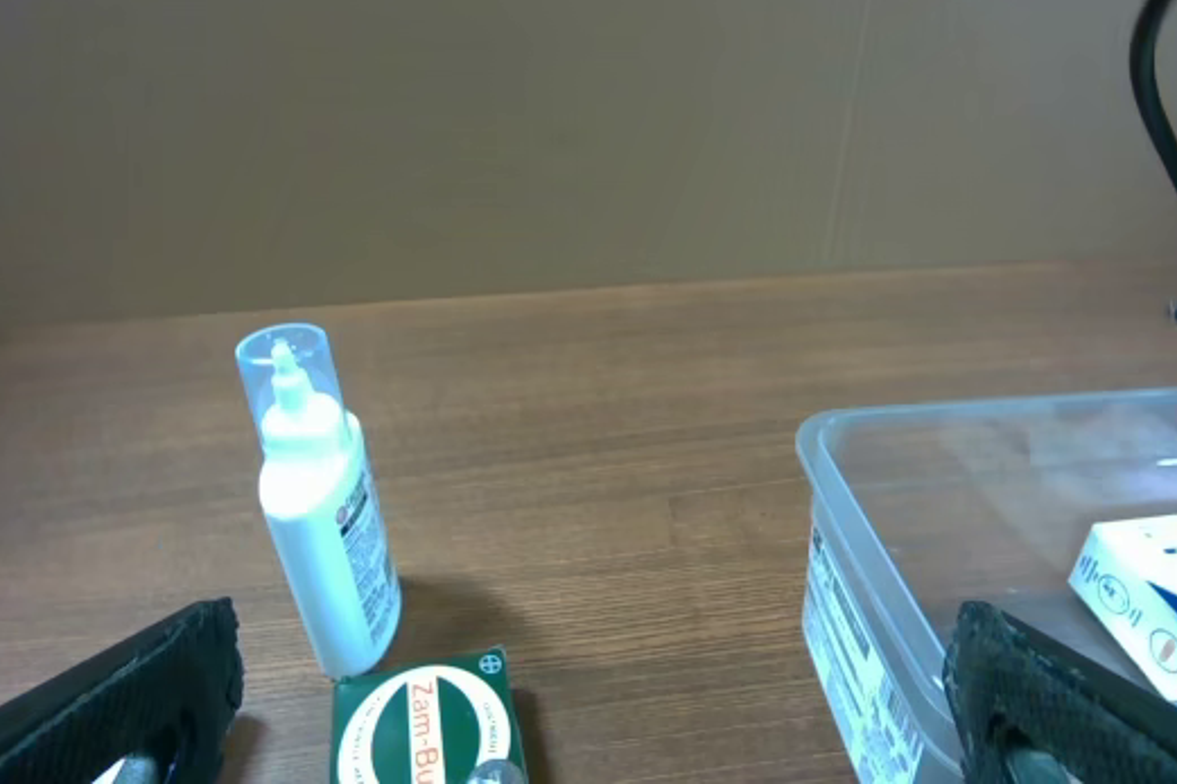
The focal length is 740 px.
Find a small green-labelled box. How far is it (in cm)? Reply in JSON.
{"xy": [423, 724], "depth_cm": 24.3}
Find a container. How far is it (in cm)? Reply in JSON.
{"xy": [965, 489], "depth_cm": 29.1}
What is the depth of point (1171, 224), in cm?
64.7
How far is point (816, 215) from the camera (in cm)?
60.9
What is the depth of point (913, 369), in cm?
49.3
